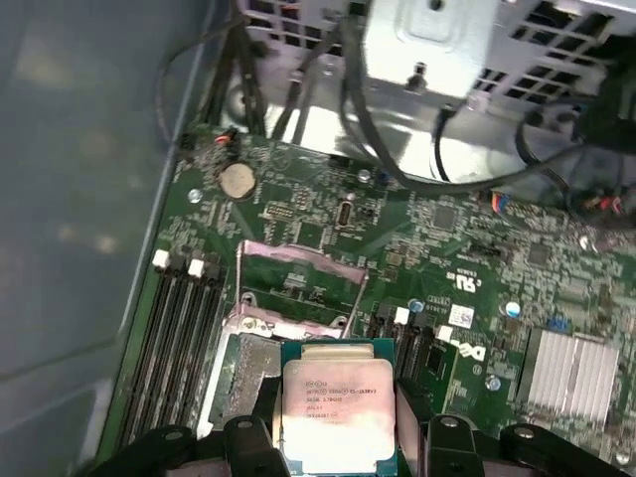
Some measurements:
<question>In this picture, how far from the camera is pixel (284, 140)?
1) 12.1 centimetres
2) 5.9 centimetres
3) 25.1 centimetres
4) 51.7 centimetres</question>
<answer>3</answer>
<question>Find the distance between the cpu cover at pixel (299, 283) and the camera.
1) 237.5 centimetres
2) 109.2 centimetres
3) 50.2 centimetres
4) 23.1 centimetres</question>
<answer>4</answer>
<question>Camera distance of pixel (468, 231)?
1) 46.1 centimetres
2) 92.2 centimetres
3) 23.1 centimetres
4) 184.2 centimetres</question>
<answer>3</answer>
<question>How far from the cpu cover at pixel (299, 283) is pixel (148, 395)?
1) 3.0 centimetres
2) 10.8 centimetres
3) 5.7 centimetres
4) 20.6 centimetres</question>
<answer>2</answer>
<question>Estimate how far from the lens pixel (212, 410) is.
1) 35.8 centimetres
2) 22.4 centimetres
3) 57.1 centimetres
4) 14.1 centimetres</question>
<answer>2</answer>
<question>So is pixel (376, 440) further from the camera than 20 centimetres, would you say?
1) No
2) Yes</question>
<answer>1</answer>
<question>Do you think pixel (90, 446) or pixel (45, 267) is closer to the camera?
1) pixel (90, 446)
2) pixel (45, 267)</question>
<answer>2</answer>
